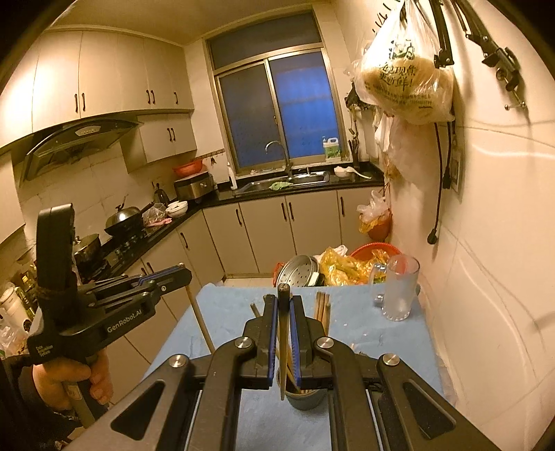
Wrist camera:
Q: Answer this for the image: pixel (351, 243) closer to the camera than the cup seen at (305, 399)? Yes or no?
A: no
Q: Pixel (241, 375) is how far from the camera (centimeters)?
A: 6.4 cm
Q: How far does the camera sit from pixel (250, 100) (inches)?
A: 67.5 in
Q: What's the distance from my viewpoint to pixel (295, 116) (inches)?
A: 68.5 in
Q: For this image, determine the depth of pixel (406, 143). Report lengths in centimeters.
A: 48.7 cm
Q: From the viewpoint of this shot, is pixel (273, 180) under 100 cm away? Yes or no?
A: no
